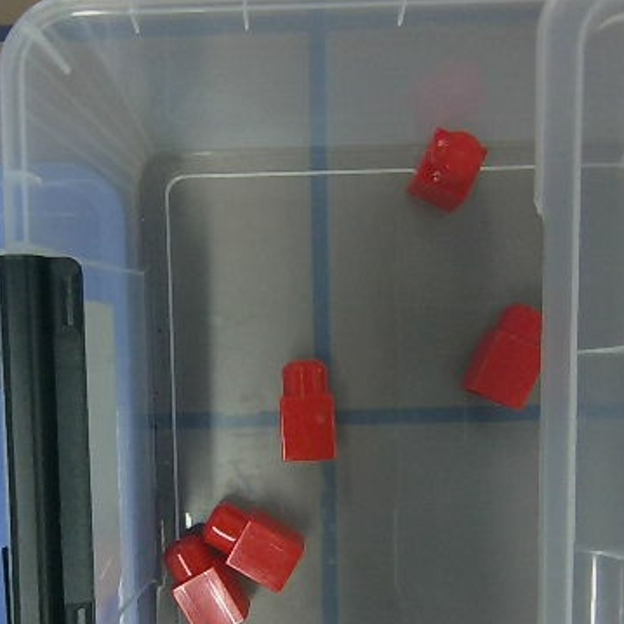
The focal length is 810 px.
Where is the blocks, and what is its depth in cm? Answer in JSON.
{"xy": [308, 411], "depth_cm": 45.6}
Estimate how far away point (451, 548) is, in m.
0.50
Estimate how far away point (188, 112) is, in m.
0.43
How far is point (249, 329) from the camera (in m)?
0.49
